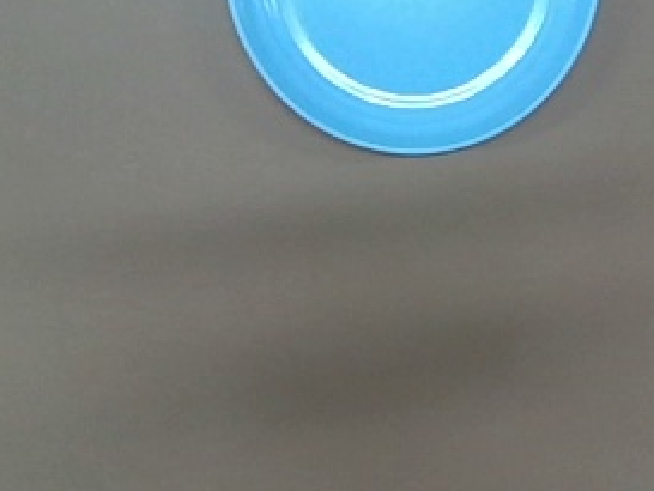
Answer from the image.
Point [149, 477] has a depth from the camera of 23.0 inches.
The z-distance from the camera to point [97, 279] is 21.8 inches.
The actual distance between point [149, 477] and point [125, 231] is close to 6.2 inches.
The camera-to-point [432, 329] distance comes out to 21.8 inches.
